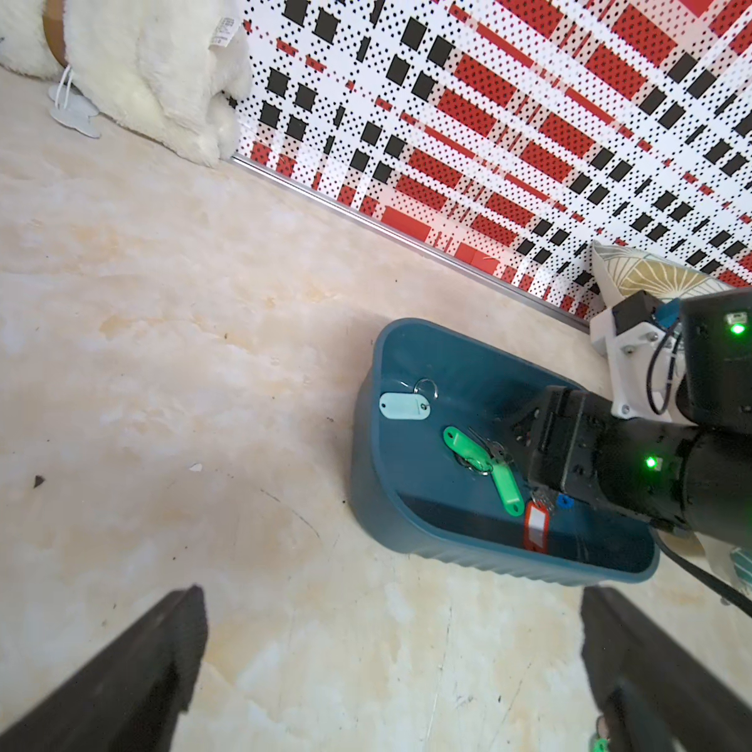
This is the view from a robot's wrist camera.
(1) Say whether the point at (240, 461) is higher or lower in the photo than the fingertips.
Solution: higher
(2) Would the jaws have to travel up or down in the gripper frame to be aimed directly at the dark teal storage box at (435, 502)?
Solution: down
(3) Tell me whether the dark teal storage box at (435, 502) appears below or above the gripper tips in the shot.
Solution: above
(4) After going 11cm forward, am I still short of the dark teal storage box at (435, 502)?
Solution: yes
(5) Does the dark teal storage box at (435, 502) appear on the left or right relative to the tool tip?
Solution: right
